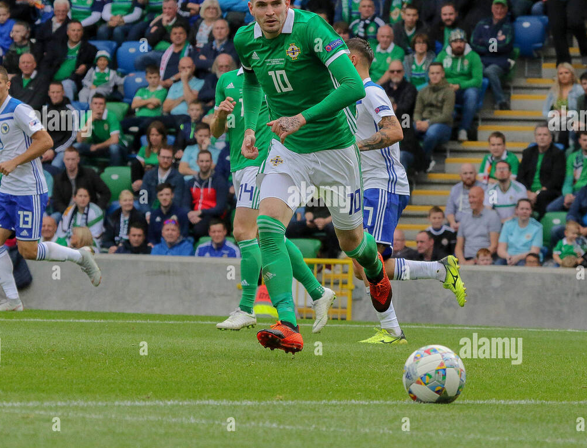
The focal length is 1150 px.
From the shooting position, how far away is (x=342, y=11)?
19.3m

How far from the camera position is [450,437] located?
4.97 meters

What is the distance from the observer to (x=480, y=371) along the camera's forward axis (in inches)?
322

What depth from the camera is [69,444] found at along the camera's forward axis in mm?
4563

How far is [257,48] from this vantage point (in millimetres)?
8603

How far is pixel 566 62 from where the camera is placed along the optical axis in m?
17.8

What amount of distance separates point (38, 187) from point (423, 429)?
8.99 metres

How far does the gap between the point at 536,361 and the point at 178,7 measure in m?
12.9

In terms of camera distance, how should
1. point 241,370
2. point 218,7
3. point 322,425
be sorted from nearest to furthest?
1. point 322,425
2. point 241,370
3. point 218,7

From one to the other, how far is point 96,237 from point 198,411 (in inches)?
487

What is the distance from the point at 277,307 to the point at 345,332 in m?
4.35

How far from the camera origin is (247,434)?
16.1ft

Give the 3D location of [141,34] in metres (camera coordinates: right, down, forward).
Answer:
(-2.71, -3.37, 20.68)

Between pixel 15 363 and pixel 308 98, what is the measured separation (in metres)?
2.84

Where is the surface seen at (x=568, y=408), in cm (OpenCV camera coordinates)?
(148, 99, 619)

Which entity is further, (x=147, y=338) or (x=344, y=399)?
(x=147, y=338)

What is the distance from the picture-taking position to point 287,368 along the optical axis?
25.6ft

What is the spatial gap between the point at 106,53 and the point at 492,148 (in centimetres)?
765

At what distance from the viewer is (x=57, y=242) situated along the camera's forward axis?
58.5 ft

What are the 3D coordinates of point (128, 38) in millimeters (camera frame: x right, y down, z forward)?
(-2968, -3335, 20838)

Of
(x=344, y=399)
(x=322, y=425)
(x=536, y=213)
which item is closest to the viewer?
(x=322, y=425)

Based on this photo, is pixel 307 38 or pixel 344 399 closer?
pixel 344 399

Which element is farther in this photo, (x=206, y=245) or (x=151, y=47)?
(x=151, y=47)
